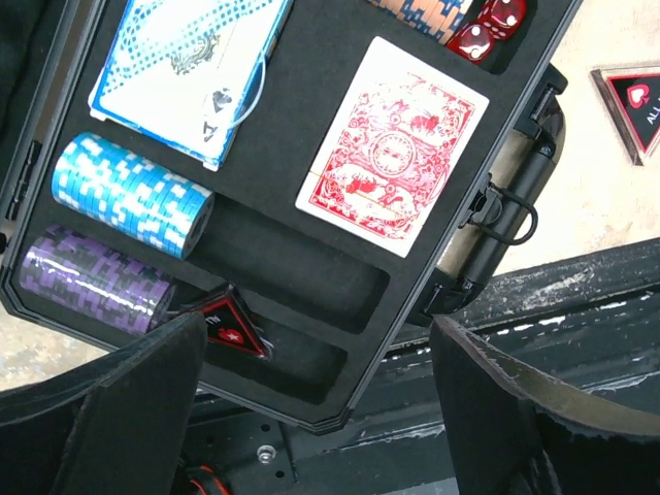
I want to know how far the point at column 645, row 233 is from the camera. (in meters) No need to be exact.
roughly 0.30 meters
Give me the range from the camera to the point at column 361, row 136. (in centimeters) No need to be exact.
roughly 22 centimeters
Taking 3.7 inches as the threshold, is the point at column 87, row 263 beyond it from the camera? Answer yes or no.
yes
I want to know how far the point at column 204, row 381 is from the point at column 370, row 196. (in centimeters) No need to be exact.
roughly 14 centimeters
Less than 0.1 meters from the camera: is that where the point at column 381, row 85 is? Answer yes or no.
no
